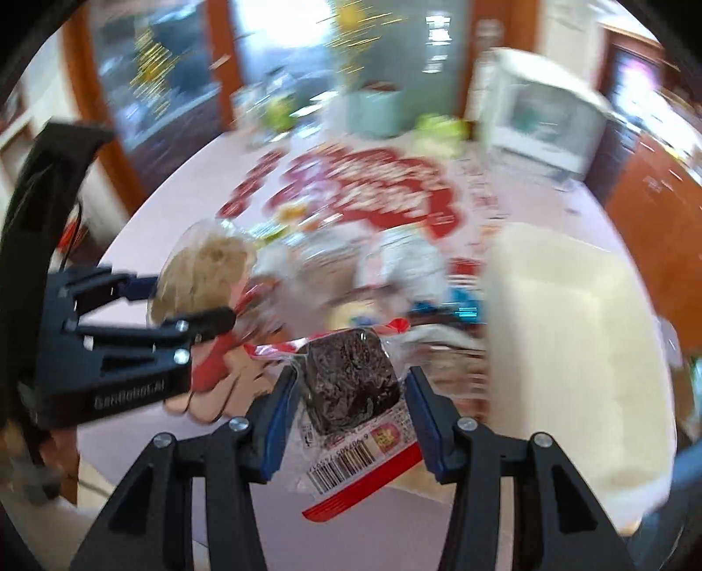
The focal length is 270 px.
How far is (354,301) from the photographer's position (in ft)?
0.92

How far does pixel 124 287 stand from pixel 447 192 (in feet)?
1.56

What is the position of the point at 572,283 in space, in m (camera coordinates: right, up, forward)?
(0.325, 0.028, 0.295)

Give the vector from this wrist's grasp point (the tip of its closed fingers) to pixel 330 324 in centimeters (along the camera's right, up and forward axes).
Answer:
(-2.2, 1.6, 12.9)

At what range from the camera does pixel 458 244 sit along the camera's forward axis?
35.5 cm

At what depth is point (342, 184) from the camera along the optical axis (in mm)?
441

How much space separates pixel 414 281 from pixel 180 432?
0.30 m

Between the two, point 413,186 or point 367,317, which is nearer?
point 367,317

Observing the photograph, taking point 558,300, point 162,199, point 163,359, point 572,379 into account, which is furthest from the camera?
point 162,199

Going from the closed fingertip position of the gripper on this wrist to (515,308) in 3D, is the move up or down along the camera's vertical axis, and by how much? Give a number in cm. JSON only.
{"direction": "up", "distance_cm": 3.1}

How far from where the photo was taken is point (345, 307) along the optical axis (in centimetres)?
26.1

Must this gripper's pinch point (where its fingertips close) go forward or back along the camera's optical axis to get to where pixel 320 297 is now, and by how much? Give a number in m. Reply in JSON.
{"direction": "forward", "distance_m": 0.122}

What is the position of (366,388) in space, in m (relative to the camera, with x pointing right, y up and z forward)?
(0.006, -0.037, 0.112)

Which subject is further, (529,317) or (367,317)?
(529,317)

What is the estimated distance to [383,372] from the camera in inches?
4.54

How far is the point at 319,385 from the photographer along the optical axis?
0.11m

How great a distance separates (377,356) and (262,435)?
60 mm

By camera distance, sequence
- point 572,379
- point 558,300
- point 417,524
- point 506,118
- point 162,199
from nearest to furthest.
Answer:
point 417,524, point 572,379, point 558,300, point 506,118, point 162,199

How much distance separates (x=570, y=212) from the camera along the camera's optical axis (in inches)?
16.71

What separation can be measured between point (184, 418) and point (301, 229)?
28.9 cm

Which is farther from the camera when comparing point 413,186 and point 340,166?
point 340,166

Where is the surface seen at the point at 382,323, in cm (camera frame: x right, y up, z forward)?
(2.8, -1.9, 25.0)

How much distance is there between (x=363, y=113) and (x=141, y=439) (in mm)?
727

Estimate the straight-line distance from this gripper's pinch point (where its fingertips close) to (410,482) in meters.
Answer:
0.12

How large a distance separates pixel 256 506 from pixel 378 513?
0.366 ft

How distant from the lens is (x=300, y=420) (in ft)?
0.37

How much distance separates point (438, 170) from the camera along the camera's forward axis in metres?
0.47
